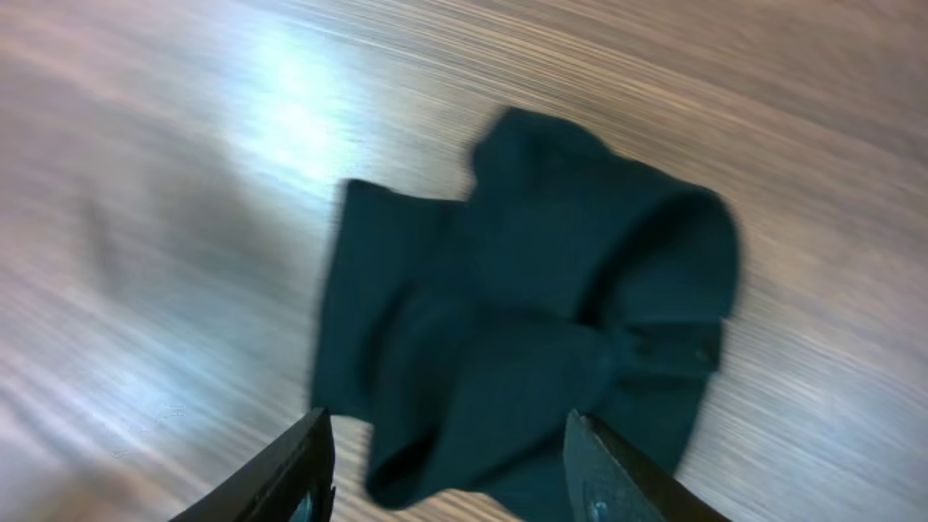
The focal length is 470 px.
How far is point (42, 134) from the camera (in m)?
0.350
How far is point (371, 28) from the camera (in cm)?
31.1
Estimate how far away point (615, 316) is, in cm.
27.2
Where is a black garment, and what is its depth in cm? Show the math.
Pixel: (527, 303)
Edges: (327, 282), (716, 363)
Apparent span = sqrt((716 - 327)**2 + (363 - 282)**2) = 397 px
Real span ~ 24.2 cm
Distance from the camera = focal length * real span / apparent span = 470 * 24.2 / 397 = 28.6 cm
